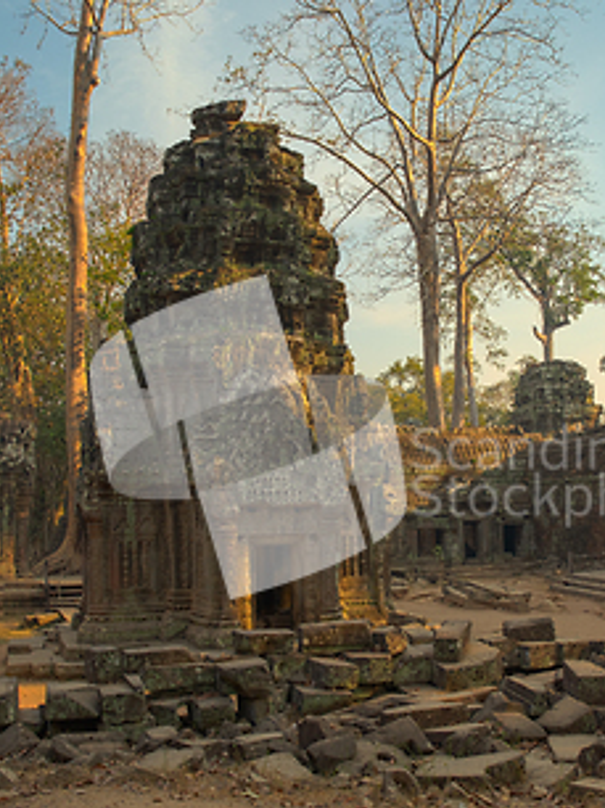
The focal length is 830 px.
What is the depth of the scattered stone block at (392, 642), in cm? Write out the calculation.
Opposite edges: (371, 641), (408, 641)
Physical size ≈ 31.0 cm
Size in pixels = 408 − 371 = 37 px
Distance from the camera = focal length × physical size / size in pixels = 830 × 31.0 / 37 = 695.4 cm
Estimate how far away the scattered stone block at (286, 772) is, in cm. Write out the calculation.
Opposite edges: (252, 762), (313, 778)
Physical size ≈ 37.1 cm
Size in pixels = √((313 − 252)² + (778 − 762)²) = 63 px
Distance from the camera = focal length × physical size / size in pixels = 830 × 37.1 / 63 = 488.8 cm
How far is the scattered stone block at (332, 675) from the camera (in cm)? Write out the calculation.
Opposite edges: (306, 672), (359, 675)
Physical size ≈ 40.0 cm
Size in pixels = √((359 − 306)² + (675 − 672)²) = 53 px
Distance from the camera = focal length × physical size / size in pixels = 830 × 40.0 / 53 = 626.4 cm
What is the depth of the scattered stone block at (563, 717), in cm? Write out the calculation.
Opposite edges: (536, 720), (596, 720)
Physical size ≈ 40.9 cm
Size in pixels = 596 − 536 = 60 px
Distance from the camera = focal length × physical size / size in pixels = 830 × 40.9 / 60 = 565.8 cm
